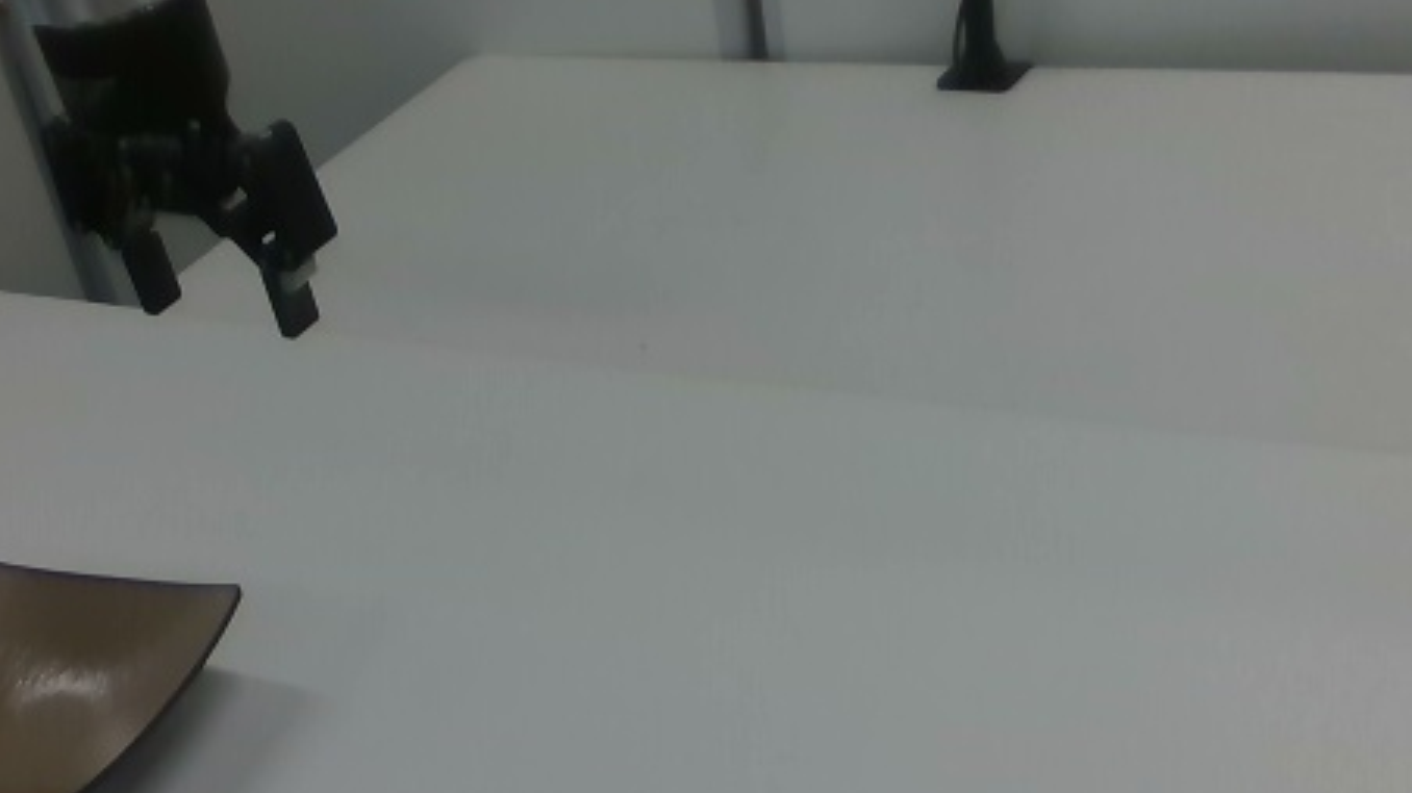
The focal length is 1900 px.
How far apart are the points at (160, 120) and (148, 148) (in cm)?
3.9
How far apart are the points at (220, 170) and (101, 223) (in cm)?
10.5
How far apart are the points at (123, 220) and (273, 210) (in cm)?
9.7
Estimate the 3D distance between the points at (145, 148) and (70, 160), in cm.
5.5
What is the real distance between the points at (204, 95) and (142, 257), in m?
0.12
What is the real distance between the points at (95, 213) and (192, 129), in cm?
10.7
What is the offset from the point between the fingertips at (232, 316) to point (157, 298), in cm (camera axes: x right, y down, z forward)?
-4.0, -1.1, 1.7
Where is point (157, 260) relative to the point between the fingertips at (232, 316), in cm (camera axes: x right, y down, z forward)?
-3.9, -2.9, 1.3
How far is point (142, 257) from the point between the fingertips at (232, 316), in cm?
5.4
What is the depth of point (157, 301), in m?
0.94
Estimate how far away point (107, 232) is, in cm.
91.5
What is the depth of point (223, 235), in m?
0.86
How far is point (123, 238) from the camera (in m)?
0.91
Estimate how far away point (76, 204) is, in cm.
91.4
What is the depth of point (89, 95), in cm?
82.1
